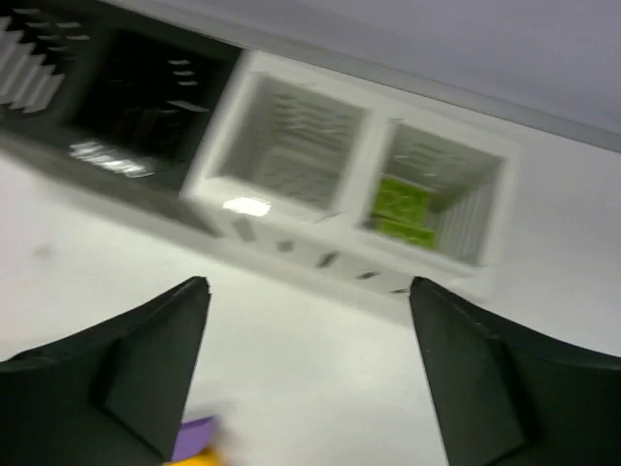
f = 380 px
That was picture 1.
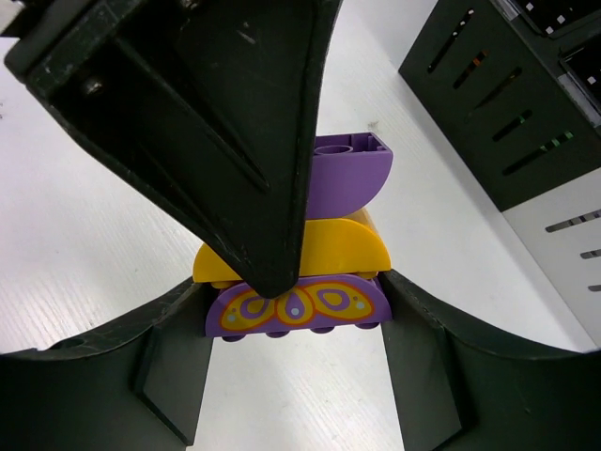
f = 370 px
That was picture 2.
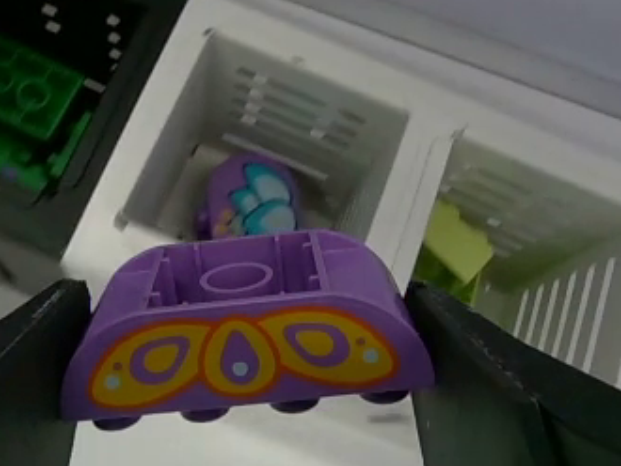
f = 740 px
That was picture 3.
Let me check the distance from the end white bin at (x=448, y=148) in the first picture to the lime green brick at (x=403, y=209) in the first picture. Around 8.4 cm.
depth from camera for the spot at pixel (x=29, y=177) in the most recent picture Around 29.4 cm.
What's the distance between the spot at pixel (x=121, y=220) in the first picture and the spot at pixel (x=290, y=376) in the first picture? Around 20.6 cm.
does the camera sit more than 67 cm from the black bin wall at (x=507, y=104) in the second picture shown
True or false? False.
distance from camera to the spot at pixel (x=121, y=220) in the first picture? Around 34.6 cm.
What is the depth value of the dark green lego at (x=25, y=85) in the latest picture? Around 29.4 cm.
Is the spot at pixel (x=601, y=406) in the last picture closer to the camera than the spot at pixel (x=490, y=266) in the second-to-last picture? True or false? True.
